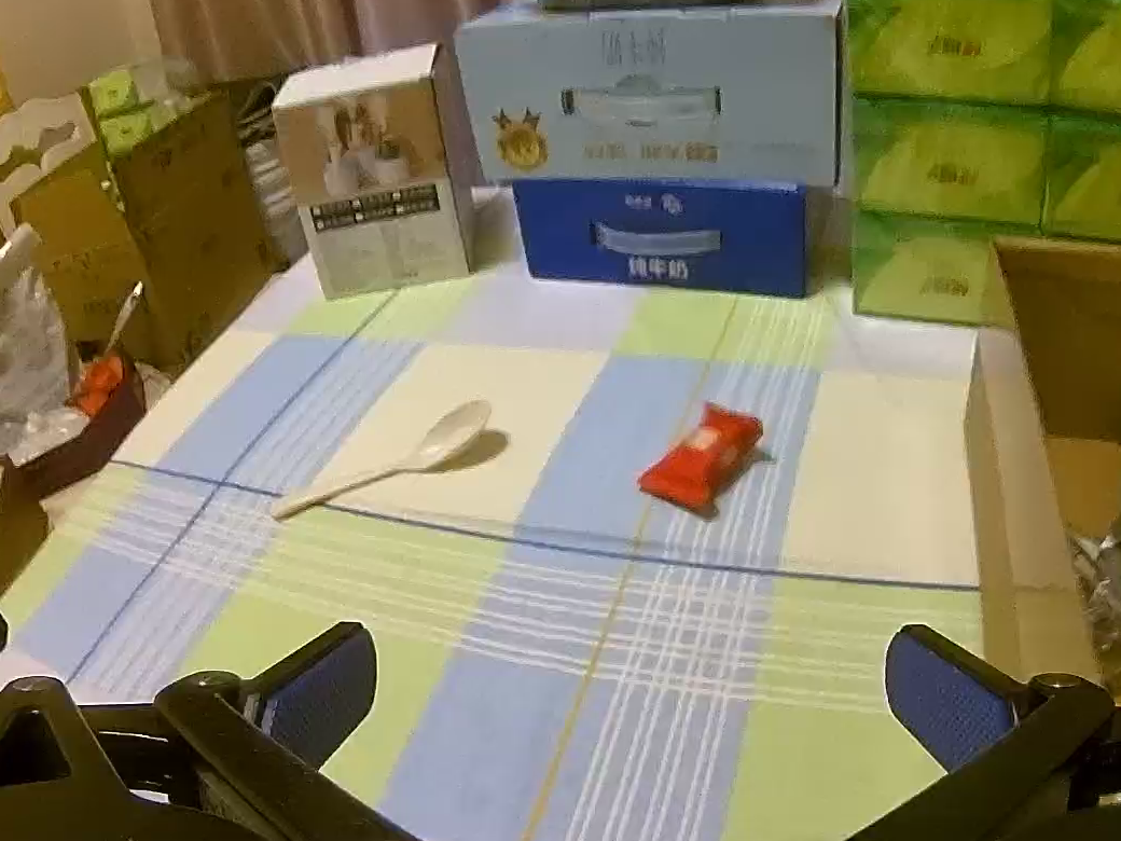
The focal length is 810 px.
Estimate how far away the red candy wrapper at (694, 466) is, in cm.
46.4
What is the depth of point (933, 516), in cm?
41.2
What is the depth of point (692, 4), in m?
0.485
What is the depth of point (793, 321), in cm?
56.6
